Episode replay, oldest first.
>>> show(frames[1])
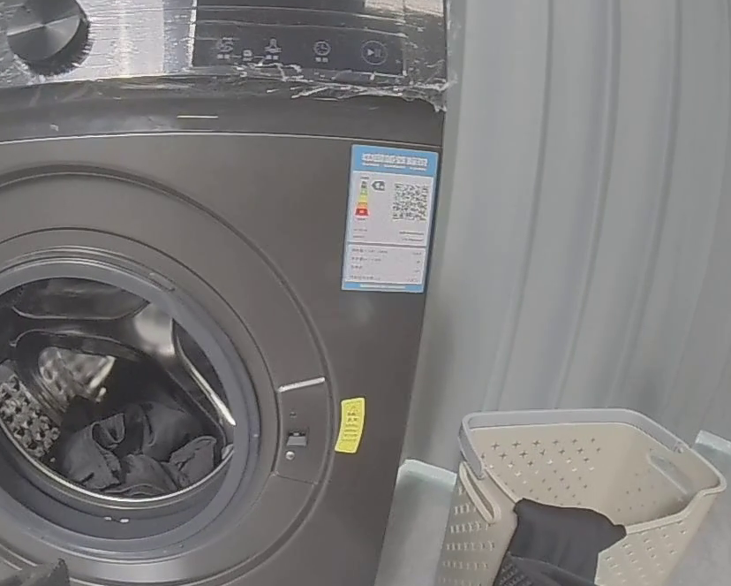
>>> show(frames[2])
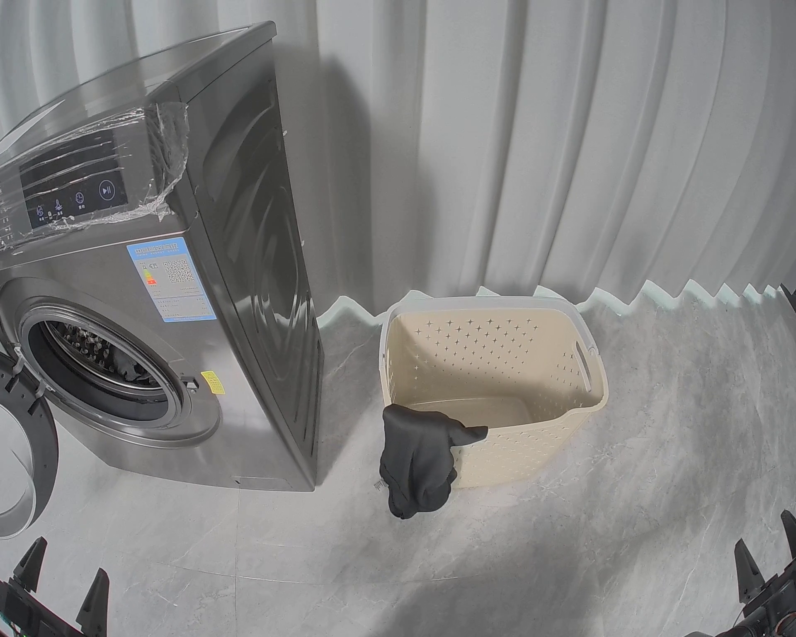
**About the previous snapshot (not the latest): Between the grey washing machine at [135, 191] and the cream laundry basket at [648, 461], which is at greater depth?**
The cream laundry basket

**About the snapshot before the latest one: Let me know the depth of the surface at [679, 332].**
Approximately 1149 mm

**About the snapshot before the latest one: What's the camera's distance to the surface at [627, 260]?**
Approximately 1074 mm

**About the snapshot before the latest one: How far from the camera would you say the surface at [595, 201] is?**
Approximately 981 mm

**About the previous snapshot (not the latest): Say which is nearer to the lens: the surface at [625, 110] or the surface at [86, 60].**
The surface at [86, 60]

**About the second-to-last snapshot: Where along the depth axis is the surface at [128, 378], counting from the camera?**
Approximately 636 mm

